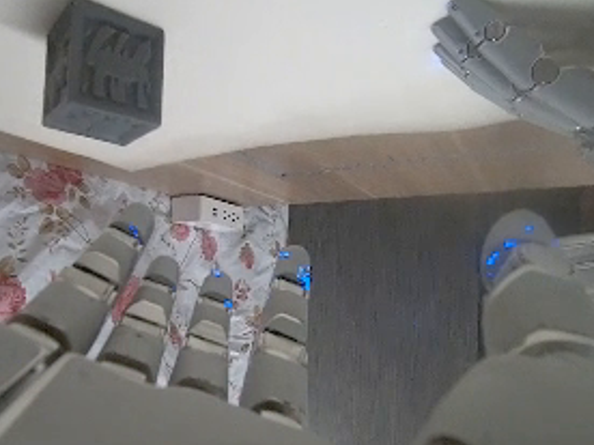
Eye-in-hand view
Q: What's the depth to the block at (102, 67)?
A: around 25 cm
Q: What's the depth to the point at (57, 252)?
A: around 62 cm
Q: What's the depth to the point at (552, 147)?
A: around 51 cm
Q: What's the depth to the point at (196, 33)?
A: around 28 cm
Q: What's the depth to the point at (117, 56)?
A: around 26 cm
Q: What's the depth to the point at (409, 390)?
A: around 193 cm
